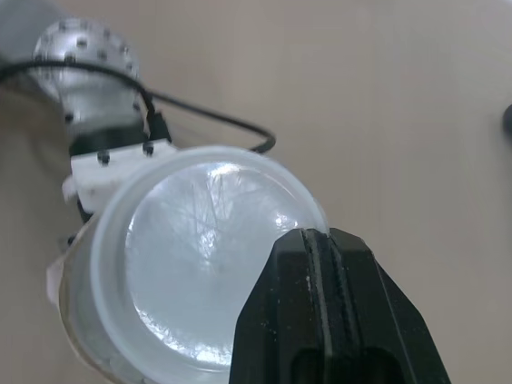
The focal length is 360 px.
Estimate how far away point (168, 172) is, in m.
0.106
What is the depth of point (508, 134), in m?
0.484
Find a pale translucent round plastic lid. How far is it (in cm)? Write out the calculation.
Pixel: (188, 231)
Edges: (129, 359), (256, 154)
Apparent size = sqrt((256 - 129)^2 + (359 - 154)^2) = 241 px
Physical size ≈ 6.8 cm
Depth = focal length * physical size / apparent size = 360 * 6.8 / 241 = 10.2 cm
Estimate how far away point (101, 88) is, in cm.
21.7
